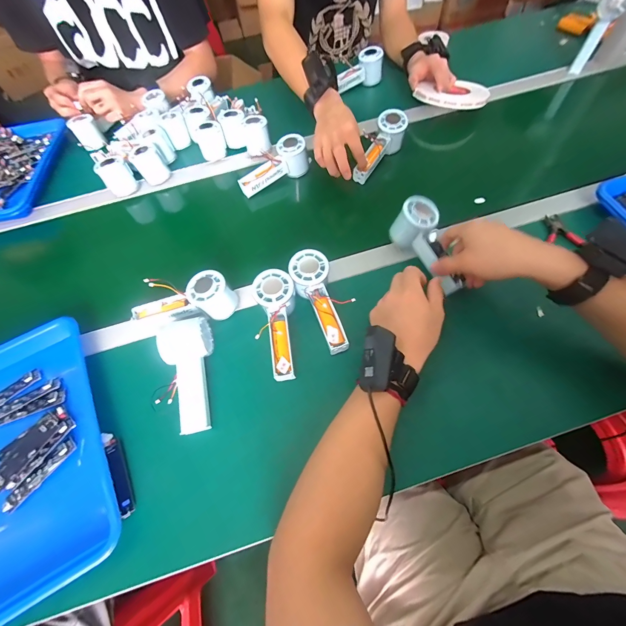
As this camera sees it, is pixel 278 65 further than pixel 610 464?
No

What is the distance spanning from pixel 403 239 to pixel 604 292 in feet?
0.81

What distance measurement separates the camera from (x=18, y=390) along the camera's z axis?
1.397ft

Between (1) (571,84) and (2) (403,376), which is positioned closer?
(2) (403,376)

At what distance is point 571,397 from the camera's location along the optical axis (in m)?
0.41

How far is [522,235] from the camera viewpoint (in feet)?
1.17

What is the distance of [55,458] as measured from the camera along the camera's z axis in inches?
14.94

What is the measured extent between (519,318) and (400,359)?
238 mm

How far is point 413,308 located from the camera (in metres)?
0.36

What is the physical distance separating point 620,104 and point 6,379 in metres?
1.42

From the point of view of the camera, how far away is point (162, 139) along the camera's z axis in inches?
25.28

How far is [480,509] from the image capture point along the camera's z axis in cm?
50.7

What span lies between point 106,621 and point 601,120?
1562mm

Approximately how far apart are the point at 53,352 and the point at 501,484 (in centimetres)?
75.0

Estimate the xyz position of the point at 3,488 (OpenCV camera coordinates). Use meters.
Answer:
(-0.378, 0.214, 0.364)

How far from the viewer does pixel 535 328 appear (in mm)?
438

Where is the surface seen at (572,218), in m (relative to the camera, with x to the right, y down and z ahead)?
(0.483, -0.176, 0.554)

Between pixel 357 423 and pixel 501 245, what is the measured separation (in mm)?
271

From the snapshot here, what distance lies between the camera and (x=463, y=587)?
0.40m

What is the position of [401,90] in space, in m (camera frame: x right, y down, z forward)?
(0.238, -0.596, 0.799)

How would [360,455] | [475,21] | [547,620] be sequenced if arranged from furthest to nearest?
[475,21] → [547,620] → [360,455]

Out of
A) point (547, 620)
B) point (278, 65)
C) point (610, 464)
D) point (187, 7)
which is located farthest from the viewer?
point (187, 7)

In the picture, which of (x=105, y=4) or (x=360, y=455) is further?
(x=105, y=4)
